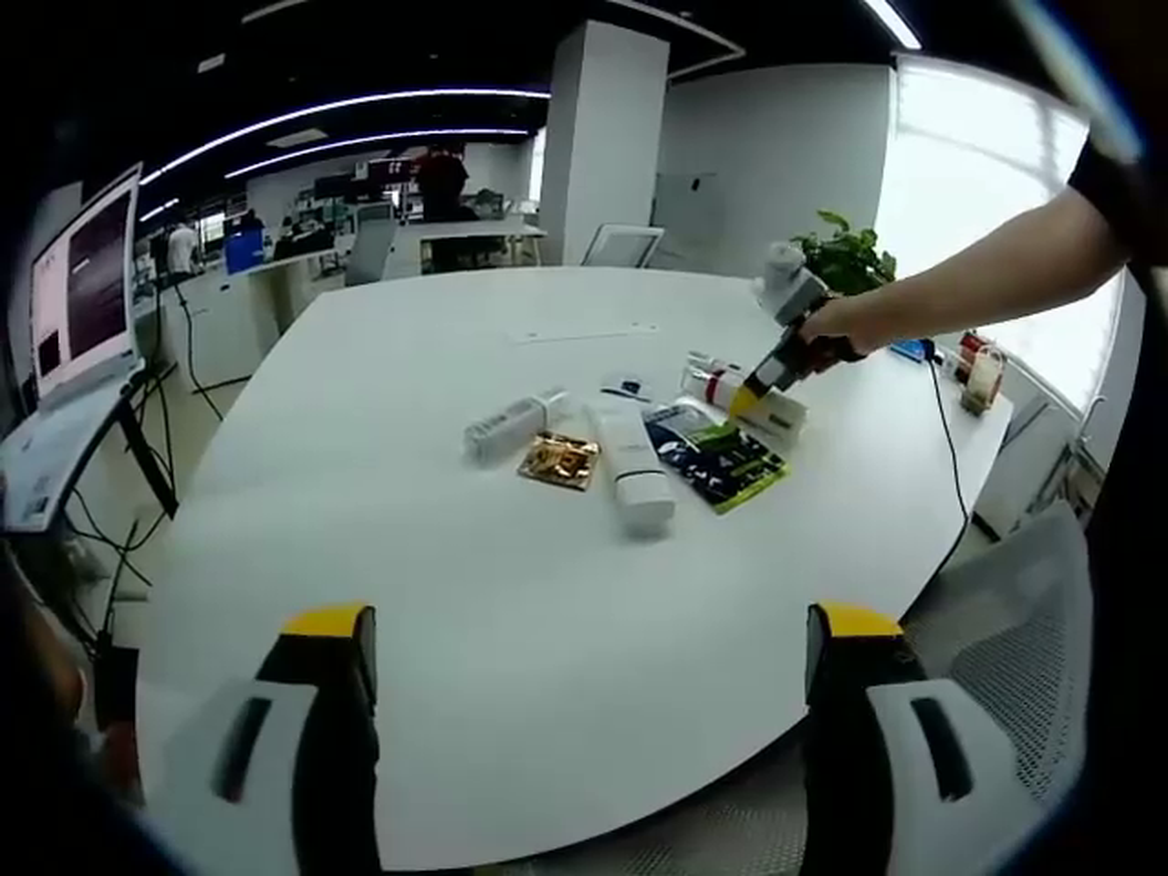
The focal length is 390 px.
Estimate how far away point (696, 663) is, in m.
0.202
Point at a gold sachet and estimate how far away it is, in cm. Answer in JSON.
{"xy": [557, 458], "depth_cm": 35.4}
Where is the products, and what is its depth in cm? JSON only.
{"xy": [632, 457], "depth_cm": 32.3}
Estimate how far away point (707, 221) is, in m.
2.966
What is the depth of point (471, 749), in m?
0.146
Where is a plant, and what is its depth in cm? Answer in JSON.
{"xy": [849, 247], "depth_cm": 74.5}
